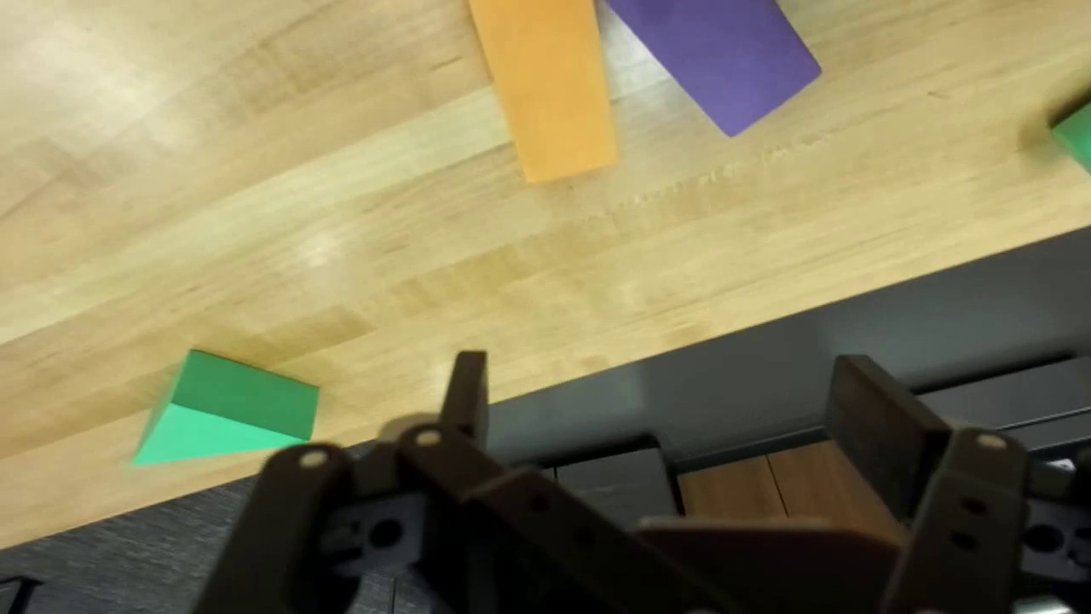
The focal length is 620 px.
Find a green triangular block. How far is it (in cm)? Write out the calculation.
Location: (236, 408)
Edges: (216, 357), (228, 453)
Apparent size = √((228 − 216)² + (453 − 357)²) = 97 px
True size ≈ 5.5 cm
Depth = focal length × true size / apparent size = 620 × 5.5 / 97 = 35.2 cm
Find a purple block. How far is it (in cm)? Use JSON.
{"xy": [725, 43], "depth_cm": 20.3}
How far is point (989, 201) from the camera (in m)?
0.307
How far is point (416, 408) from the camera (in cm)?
40.0
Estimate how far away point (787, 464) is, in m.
2.308
